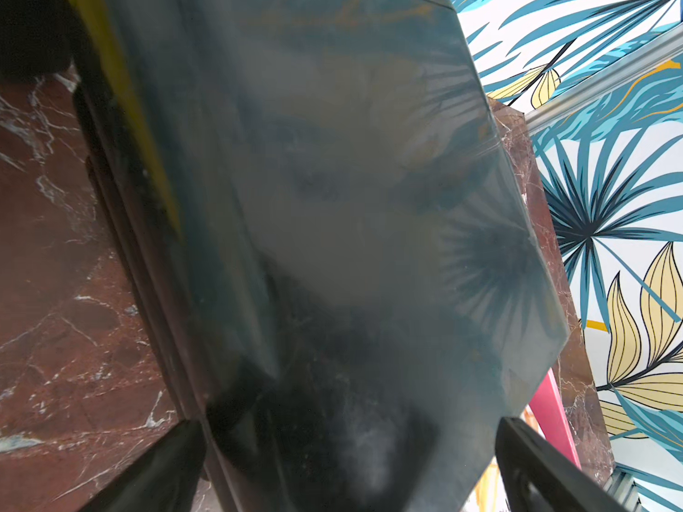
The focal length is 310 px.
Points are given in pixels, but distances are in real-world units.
Measure the straight-line distance from point (422,26) to point (106,473). Answer in a sentence. Answer: The Euclidean distance from point (422,26) to point (106,473) measures 30.1 cm.
Ranking point (422,26) and point (83,299) by distance from the camera, which comes out farther? Answer in a sentence. Answer: Of the two, point (422,26) and point (83,299), the farther is point (83,299).
Of point (446,350) and point (9,218), which lies nearer to the camera? Answer in a sentence. Answer: Measured from the camera, the closer of point (446,350) and point (9,218) is point (446,350).
Estimate depth: point (423,206). Answer in a sentence. Answer: Point (423,206) has a depth from the camera of 13.2 cm.
What's the difference between how far point (106,473) is and how far point (307,255) is from the camera? Answer in a sentence. Answer: Measured from the camera, point (106,473) sits behind point (307,255) by 9.6 cm.
So how far is point (307,255) from point (83,299)? Answer in a sentence. Answer: Point (307,255) and point (83,299) are 19.2 cm apart.
Give the 3D distance separating point (446,350) and point (9,218). Answer in a sentence. Answer: Going straight from point (446,350) to point (9,218) covers 25.8 cm.
